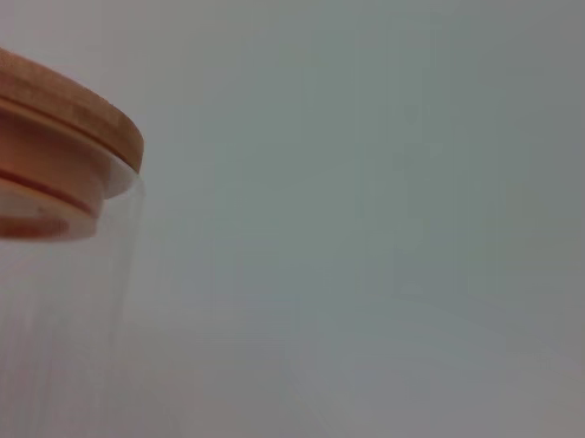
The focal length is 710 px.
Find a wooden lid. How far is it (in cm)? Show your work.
Location: (8, 76)
Edge pixels: (51, 118), (70, 80)
Size in the image = sqrt((70 - 51)**2 + (118 - 80)**2) = 42 px
Actual size ~ 1.3 cm
Distance from the camera = focal length * actual size / size in the image = 710 * 1.3 / 42 = 22.0 cm
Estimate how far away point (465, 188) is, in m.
0.369
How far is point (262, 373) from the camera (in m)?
0.357
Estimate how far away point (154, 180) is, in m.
0.381
